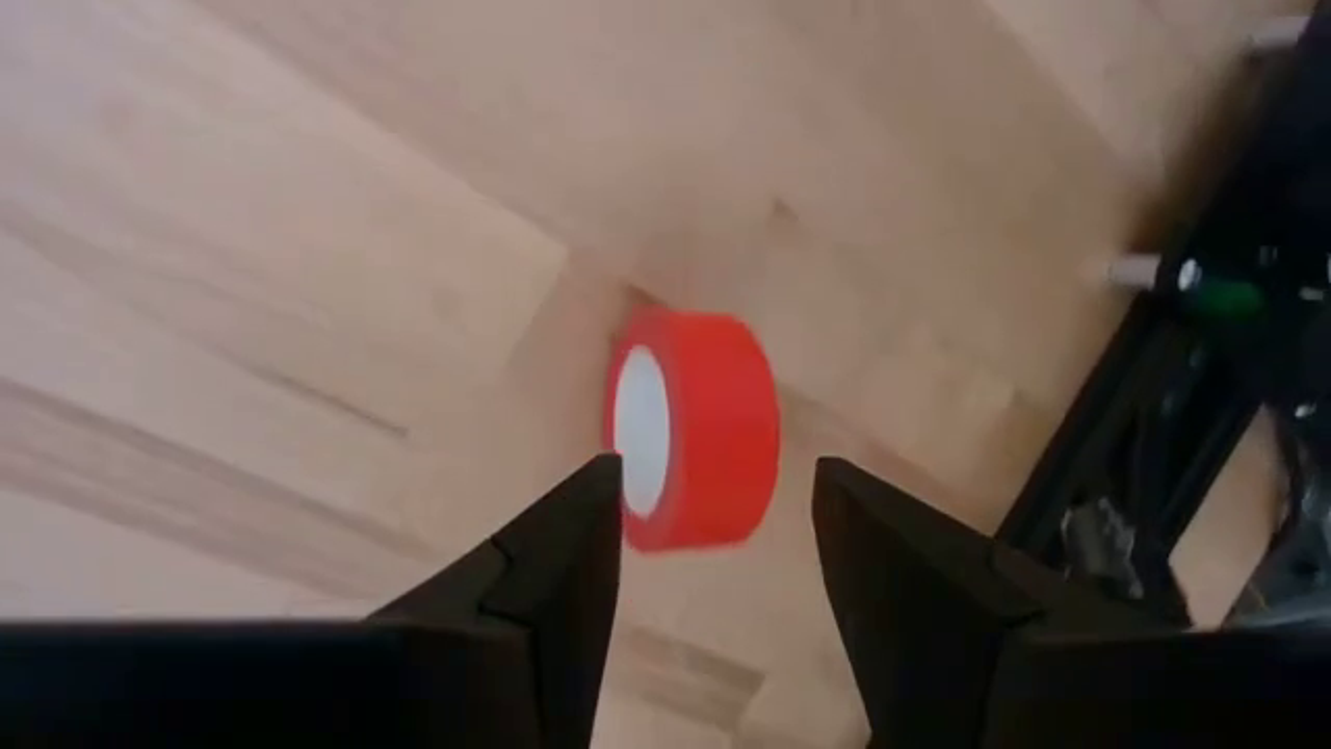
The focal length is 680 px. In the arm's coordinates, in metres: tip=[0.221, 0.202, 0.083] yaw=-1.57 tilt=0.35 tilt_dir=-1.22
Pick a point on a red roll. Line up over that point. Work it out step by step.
Red roll: at (691, 388)
Spot straight below the gripper: (588, 362)
Error right in the image ≈ 0.011 m
Error up in the image ≈ 0.006 m (as if seen from straight overhead; perspective puts the point's pixel below the landing spot)
Image right, in the arm's axes = (cos(yaw), sin(yaw)) = (cos(-1.57), sin(-1.57)) = (0.001, -1.000)
Image up, in the arm's axes = (-sin(yaw), cos(yaw)) = (1.000, 0.001)
Move = error right · image right + error up · image up = 0.011 · (0.001, -1.000) + 0.006 · (1.000, 0.001) = (0.006, -0.011) m
New position = tip + move = (0.221, 0.202) + (0.006, -0.011) = (0.227, 0.191) m
Distance to move = √(0.006² + (-0.011)²) = 0.013 m
Lined up before the move (within 0.02 m)? 0.013 < 0.02, so yes
